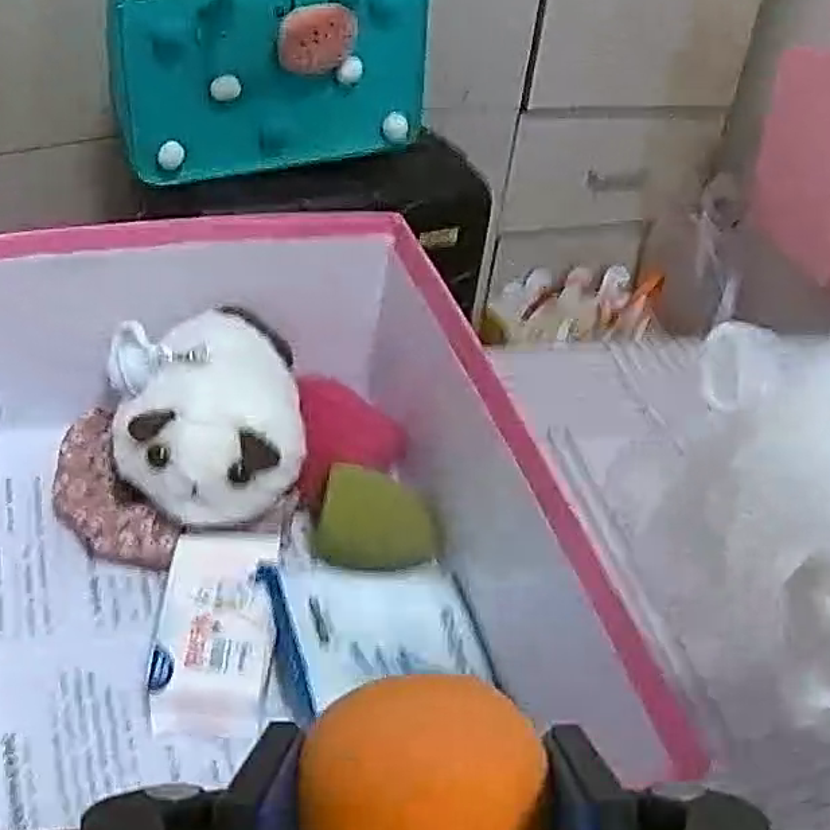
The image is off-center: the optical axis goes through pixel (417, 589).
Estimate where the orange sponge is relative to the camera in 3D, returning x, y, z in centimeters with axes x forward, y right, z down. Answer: (13.0, 0.1, 3.4)
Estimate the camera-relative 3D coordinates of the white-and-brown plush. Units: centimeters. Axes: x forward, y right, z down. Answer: (36.8, -7.7, -3.0)
